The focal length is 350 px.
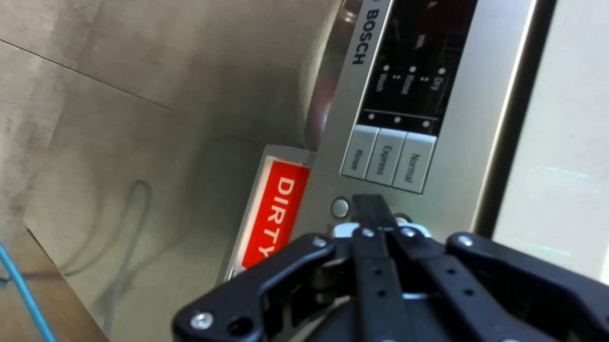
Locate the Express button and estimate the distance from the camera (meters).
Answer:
(387, 156), 0.185 meters

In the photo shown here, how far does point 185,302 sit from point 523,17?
0.287 meters

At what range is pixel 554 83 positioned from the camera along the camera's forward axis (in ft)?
0.511

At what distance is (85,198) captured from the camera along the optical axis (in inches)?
18.05

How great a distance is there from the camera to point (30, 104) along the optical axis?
65.4 centimetres

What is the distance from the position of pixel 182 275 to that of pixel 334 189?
16.4 cm

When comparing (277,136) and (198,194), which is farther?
(198,194)

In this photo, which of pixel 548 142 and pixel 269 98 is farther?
pixel 269 98

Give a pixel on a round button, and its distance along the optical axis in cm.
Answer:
(340, 208), 19.4 cm

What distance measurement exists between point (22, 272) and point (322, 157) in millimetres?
635

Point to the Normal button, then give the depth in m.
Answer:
(414, 163), 0.177 m

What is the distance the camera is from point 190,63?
0.362 m

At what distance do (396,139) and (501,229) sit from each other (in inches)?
2.54

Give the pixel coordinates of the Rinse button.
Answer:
(359, 151)

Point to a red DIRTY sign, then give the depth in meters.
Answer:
(280,204), 0.231 meters

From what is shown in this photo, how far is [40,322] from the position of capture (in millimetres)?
354

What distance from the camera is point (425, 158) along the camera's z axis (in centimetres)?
17.5

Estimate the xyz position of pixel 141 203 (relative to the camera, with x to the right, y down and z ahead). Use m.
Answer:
(-0.170, 0.030, 0.359)

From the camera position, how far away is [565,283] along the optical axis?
9.8cm

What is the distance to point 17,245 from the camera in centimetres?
69.3

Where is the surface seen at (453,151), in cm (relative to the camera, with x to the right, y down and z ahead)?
(7.1, -1.1, 16.9)
